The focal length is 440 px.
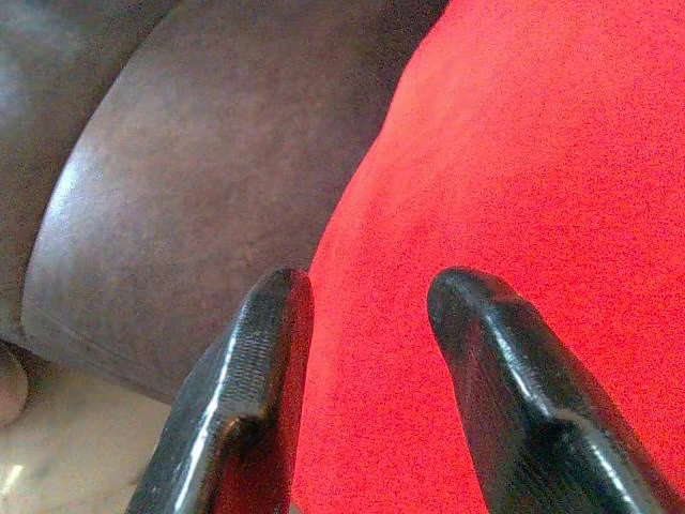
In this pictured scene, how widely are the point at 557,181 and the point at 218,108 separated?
1.042 feet

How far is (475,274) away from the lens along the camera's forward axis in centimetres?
9.1

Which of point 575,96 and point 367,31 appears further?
point 367,31

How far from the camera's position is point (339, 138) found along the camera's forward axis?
1.091ft

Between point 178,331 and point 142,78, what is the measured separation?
0.28m

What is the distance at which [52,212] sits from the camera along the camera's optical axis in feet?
1.36

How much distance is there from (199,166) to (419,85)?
20.3 cm

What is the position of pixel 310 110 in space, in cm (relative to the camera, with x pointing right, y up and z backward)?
(-2.9, 11.7, -35.2)

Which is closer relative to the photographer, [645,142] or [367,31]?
[645,142]

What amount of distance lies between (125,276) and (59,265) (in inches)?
3.37

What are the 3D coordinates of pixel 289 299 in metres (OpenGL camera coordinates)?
(-0.010, -0.008, -0.079)

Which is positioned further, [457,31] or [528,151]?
[457,31]

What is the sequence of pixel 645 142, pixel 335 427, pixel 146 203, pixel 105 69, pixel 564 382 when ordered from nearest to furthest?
1. pixel 564 382
2. pixel 645 142
3. pixel 335 427
4. pixel 146 203
5. pixel 105 69

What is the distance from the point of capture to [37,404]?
830mm

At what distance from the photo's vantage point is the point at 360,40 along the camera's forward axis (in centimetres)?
37.3

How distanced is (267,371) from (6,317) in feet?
1.55

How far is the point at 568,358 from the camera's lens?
0.06 meters

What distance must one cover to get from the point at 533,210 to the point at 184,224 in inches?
10.87

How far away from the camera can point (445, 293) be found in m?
0.10

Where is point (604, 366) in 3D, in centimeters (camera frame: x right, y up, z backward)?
(6.9, -3.0, -11.6)

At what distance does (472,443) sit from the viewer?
81 millimetres

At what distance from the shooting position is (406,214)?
7.34 inches

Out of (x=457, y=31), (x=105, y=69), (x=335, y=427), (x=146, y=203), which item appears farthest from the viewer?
(x=105, y=69)
